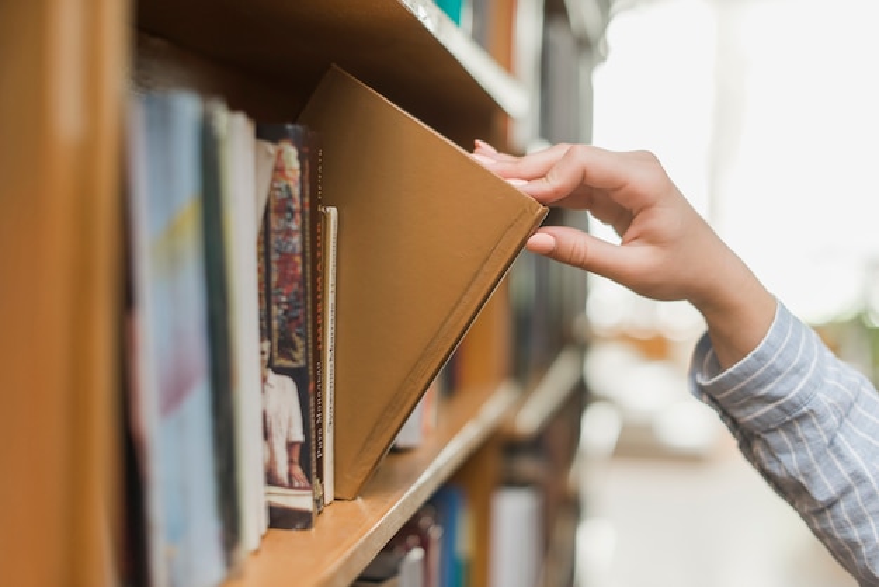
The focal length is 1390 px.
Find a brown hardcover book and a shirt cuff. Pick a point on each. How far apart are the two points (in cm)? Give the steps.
Brown hardcover book: pixel (400, 260), depth ≈ 77.9 cm
Shirt cuff: pixel (761, 377), depth ≈ 92.5 cm
Gap in the image plane ≈ 24.7 cm
Depth gap = 92.5 - 77.9 = 14.6 cm
Distance = √(gap in the image plane² + depth gap²) = √(24.7² + 14.6²) = 28.7 cm
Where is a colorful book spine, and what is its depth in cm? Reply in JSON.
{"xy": [291, 330], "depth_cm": 70.3}
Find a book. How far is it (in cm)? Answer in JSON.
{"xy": [222, 319], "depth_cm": 60.9}
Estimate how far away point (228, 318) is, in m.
0.61
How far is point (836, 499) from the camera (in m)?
0.93
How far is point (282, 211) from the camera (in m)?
0.69
